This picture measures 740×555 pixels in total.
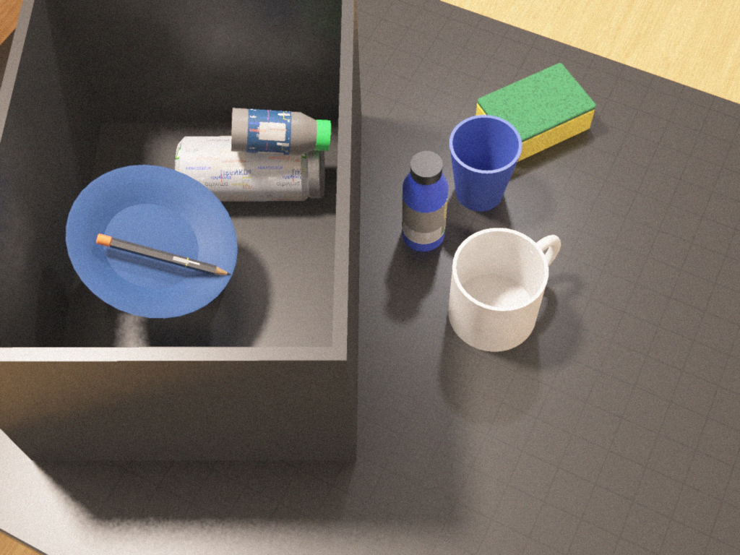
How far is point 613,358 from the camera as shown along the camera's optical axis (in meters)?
0.94

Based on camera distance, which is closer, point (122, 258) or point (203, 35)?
point (122, 258)

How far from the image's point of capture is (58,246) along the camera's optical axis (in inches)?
37.22

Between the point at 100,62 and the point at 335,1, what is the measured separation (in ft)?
0.85

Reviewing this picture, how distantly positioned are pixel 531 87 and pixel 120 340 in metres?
0.51

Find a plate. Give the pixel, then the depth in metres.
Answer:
[156, 224], 0.917 metres

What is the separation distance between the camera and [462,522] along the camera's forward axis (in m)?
0.86

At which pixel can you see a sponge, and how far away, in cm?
(541, 108), 103.8 cm

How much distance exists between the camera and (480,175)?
0.95 meters

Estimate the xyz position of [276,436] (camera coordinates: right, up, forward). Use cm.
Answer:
(-8.0, -13.6, 83.9)

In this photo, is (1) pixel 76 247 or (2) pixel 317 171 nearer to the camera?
(1) pixel 76 247

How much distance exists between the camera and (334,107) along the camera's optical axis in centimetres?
106.1

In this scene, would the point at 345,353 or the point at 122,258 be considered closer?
the point at 345,353

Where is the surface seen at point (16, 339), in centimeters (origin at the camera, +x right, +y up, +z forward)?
(-30.3, -5.3, 83.9)

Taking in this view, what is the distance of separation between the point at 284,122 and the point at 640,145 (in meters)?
0.40

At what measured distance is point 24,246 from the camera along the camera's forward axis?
0.86 m

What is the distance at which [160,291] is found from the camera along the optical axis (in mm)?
888

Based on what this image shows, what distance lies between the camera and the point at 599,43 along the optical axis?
7.409ft

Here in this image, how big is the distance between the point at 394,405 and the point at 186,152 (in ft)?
1.08
